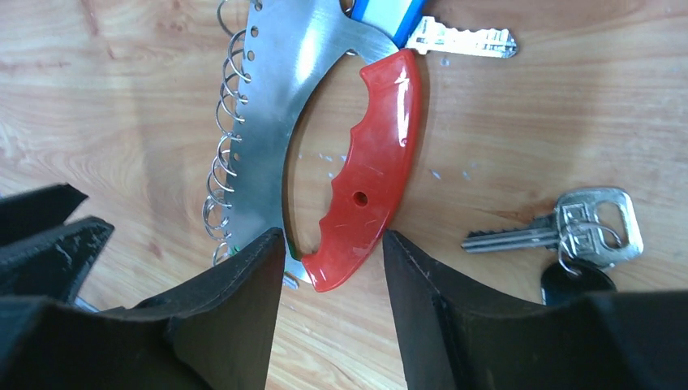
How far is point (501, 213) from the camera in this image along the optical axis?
123mm

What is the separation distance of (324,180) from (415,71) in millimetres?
64

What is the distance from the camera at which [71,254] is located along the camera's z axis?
0.154 meters

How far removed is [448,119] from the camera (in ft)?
0.405

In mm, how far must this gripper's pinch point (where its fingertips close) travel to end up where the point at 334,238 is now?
11

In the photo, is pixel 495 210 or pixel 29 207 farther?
pixel 29 207

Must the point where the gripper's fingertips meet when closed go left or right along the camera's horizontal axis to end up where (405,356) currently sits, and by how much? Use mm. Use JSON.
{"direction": "right", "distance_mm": 30}

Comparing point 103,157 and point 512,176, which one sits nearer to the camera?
point 512,176

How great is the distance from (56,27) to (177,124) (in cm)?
14.1

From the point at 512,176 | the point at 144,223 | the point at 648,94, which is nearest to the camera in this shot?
the point at 648,94

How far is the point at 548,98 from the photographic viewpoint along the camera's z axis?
0.106 meters

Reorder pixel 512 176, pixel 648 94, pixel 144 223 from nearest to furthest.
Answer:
pixel 648 94 → pixel 512 176 → pixel 144 223

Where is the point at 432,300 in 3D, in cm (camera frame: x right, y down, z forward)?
(2.2, 2.6, 8.4)

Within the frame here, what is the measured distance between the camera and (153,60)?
0.202m

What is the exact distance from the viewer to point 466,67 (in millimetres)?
116

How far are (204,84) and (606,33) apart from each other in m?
0.172

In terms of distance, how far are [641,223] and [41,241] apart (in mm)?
220

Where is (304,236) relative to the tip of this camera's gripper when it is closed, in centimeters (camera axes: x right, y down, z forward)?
(-1.2, 0.4, 2.7)

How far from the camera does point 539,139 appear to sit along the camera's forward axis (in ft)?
0.362

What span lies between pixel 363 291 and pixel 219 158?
10.6 cm

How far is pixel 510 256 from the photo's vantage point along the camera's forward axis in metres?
0.126

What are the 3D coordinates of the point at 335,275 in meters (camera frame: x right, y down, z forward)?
(-0.002, 0.039, 0.166)

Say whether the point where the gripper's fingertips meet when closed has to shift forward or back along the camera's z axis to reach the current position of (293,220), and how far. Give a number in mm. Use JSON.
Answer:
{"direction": "forward", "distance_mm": 29}

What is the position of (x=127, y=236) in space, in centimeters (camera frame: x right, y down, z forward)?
(-17.7, 3.6, 28.8)

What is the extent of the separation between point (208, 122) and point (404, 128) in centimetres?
11.7

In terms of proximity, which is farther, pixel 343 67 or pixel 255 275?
pixel 343 67

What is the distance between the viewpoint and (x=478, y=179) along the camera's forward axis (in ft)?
0.407
